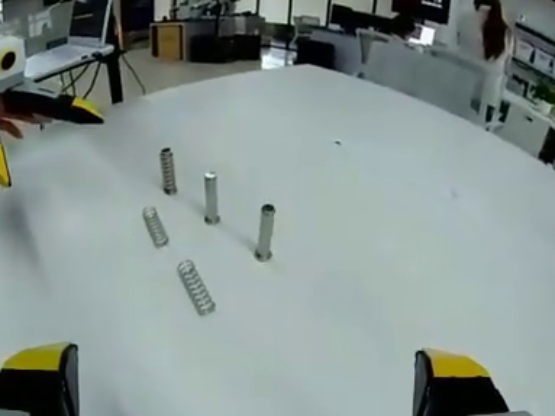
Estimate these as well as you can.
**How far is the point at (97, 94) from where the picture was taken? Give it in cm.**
Around 275.7 cm.

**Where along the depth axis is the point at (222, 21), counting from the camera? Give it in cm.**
Around 447.0 cm.

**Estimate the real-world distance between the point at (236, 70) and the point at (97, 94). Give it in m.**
Just about 2.085 m.

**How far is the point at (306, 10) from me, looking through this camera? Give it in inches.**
The camera is 199.4 in from the point at (306, 10).

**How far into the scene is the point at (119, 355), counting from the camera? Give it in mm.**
About 189 mm.

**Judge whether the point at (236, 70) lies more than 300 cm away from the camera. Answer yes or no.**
Yes

